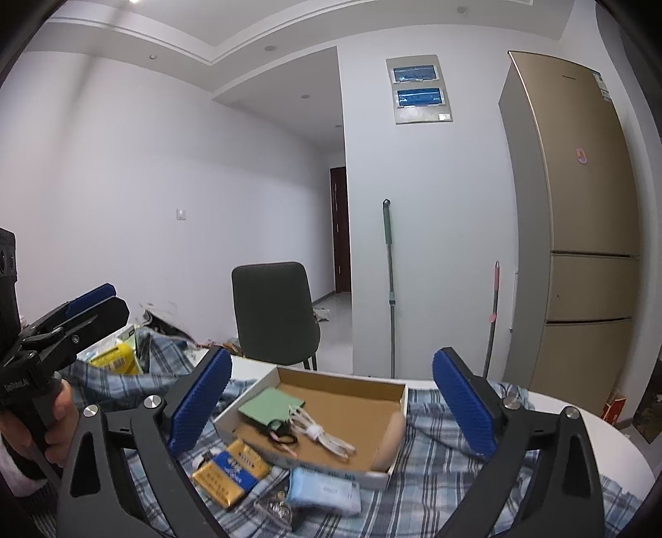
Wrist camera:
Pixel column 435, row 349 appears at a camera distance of one hundred thirty-four centimetres.
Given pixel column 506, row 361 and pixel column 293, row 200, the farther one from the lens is pixel column 293, row 200.
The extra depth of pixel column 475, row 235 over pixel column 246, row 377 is sixty-seven centimetres.
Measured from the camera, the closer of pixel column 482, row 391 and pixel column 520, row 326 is pixel column 482, row 391.
